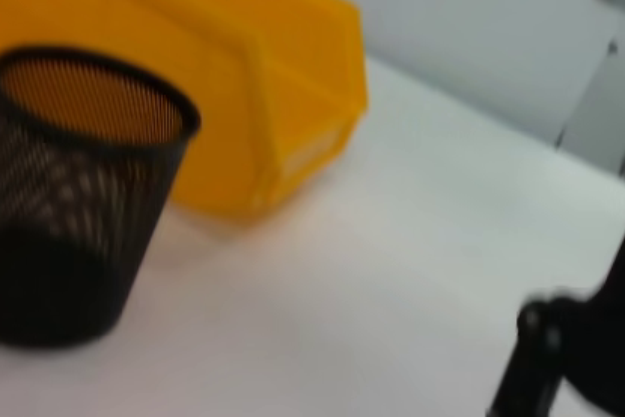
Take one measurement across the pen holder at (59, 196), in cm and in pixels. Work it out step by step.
Actual size ~ 12.4 cm
Edge pixels: (27, 346), (104, 55)
Apparent size = sqrt((104 - 27)**2 + (346 - 55)**2) = 301 px
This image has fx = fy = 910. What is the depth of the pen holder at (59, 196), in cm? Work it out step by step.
Depth = focal length * actual size / apparent size = 910 * 12.4 / 301 = 37.5 cm
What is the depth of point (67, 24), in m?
0.50
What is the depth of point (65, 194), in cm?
34.7
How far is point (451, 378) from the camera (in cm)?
47.5
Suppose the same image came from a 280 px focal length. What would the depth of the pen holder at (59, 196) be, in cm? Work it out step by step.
Depth = focal length * actual size / apparent size = 280 * 12.4 / 301 = 11.5 cm
